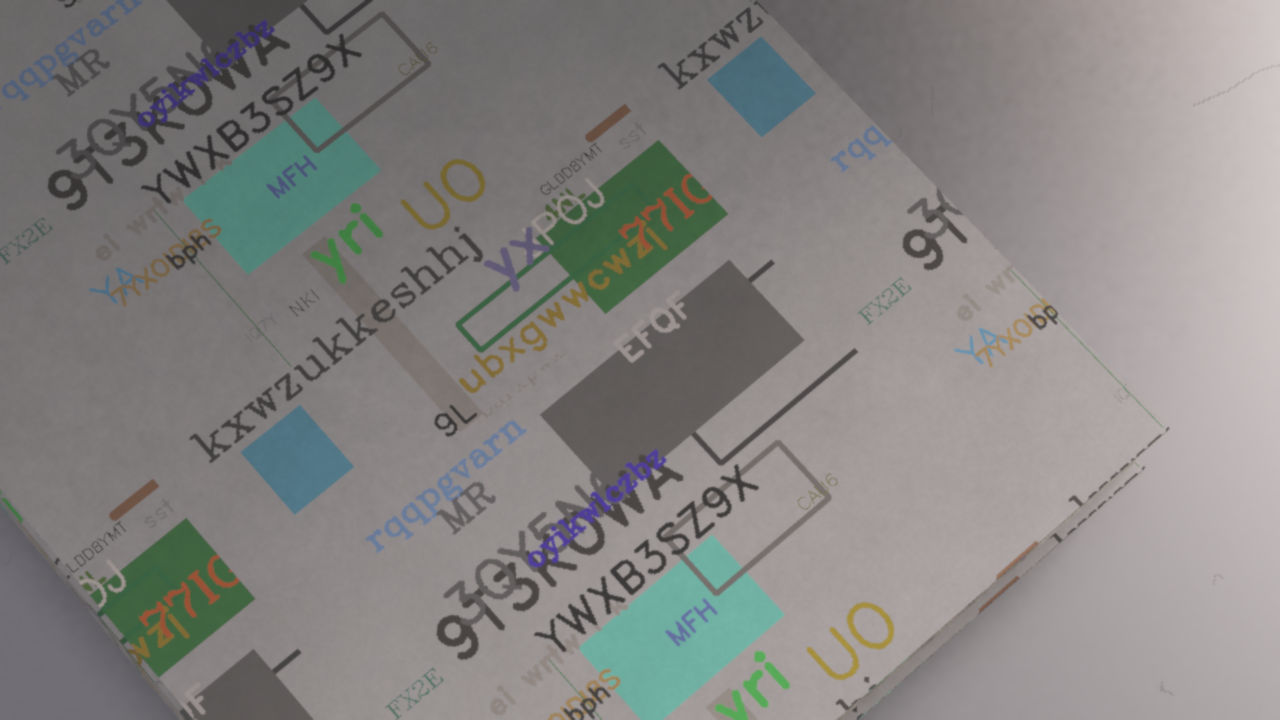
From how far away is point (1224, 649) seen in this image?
0.562 m

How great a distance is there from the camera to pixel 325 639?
53.3cm

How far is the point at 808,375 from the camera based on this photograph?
1.807 feet

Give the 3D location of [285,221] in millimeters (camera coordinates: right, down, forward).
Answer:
(-66, -26, 559)

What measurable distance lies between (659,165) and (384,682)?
111mm

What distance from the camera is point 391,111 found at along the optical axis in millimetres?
566

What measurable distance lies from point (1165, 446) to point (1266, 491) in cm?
2.1

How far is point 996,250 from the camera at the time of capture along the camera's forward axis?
559 mm

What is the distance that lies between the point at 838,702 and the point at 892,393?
2.31 inches

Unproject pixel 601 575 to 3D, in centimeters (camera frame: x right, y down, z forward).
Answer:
(-0.7, 3.9, 53.8)

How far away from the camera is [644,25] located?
1.880 feet

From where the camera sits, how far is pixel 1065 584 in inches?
22.27

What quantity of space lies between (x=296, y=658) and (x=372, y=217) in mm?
85

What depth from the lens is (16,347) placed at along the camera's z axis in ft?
1.804

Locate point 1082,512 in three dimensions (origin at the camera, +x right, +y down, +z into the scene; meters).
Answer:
(0.084, 0.029, 0.569)

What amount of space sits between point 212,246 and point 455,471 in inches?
2.49

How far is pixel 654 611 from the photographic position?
53.6 cm

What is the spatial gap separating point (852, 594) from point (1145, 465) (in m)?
0.072
